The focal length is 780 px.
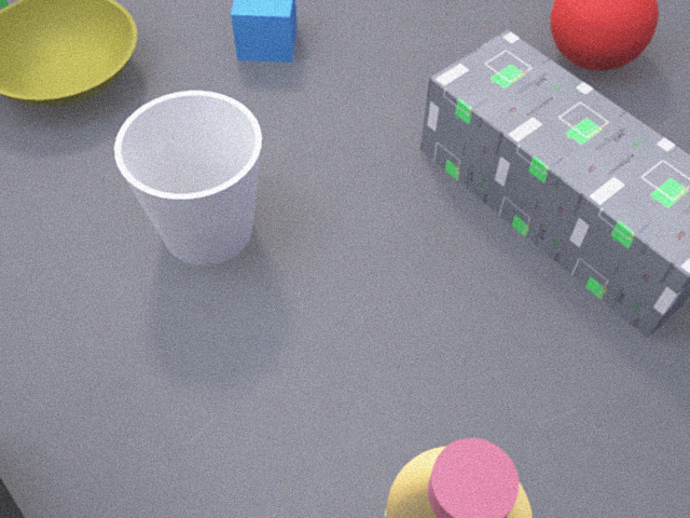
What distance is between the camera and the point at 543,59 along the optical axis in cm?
49.2

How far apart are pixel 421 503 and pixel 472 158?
0.26 m

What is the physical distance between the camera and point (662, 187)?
43.4cm

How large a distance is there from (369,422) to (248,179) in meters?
0.15

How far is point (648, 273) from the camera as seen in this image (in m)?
0.42

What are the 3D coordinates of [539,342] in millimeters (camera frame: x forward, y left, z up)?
(453, -113, -48)

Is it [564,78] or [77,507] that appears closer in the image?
[77,507]

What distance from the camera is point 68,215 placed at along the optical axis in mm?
502

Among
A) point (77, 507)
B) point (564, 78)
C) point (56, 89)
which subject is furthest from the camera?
point (56, 89)

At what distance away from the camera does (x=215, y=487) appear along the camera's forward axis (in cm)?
40.3

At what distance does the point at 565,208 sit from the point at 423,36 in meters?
0.22

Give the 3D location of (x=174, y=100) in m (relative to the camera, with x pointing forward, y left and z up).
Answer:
(0.452, 0.099, 0.091)

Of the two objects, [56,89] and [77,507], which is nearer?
[77,507]

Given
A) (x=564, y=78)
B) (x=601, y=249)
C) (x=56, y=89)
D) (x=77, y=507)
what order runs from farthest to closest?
(x=56, y=89) → (x=564, y=78) → (x=601, y=249) → (x=77, y=507)

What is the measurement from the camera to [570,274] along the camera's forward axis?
0.48m

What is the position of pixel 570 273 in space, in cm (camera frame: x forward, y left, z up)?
(47.9, -13.8, -0.9)

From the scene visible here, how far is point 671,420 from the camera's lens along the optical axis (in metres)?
0.43

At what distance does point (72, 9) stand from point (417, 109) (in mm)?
270

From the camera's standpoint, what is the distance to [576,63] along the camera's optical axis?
567mm

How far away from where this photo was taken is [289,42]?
1.870 ft

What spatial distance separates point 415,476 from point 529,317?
0.625 feet

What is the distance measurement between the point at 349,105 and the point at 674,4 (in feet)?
0.94

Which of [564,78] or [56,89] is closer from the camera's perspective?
[564,78]
